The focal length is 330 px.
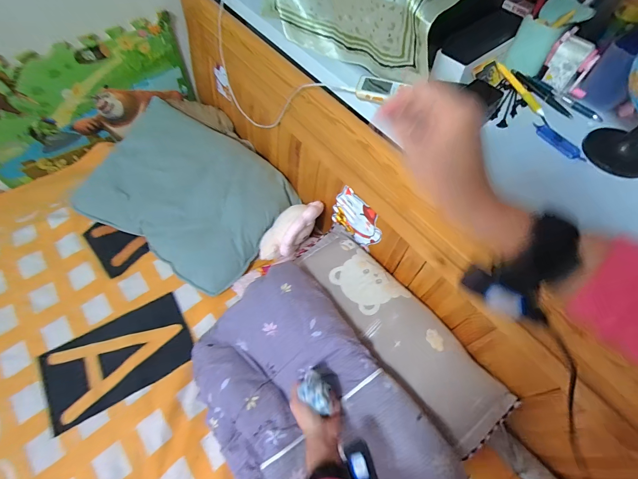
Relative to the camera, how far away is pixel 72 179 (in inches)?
41.70

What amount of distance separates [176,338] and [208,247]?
0.241m

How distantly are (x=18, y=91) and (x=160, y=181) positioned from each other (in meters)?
0.432

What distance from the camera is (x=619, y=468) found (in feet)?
1.535

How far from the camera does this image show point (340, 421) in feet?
1.872

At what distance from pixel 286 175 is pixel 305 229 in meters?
0.222

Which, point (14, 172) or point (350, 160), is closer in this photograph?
point (350, 160)

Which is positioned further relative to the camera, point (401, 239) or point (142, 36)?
point (142, 36)

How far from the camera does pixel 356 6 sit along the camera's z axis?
21.37 inches

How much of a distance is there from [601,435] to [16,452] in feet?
3.399

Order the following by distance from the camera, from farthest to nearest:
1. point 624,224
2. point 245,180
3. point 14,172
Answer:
point 14,172
point 245,180
point 624,224

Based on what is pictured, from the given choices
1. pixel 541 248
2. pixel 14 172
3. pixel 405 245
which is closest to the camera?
pixel 541 248

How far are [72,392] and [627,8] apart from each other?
1.269m

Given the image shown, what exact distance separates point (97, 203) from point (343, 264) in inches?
26.31

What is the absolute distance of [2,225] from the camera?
81.7 cm

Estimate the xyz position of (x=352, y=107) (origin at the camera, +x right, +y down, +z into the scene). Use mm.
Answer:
(63, -248, 614)

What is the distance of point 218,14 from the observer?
2.614ft

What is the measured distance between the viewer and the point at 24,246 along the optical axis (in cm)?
88.0

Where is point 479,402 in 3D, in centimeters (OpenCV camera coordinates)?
(29.0, 29.4, 59.0)

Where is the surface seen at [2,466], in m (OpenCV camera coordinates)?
(-0.578, 0.414, 0.597)

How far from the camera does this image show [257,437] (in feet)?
1.979

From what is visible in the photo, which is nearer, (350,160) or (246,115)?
(350,160)

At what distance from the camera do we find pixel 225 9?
0.784 m
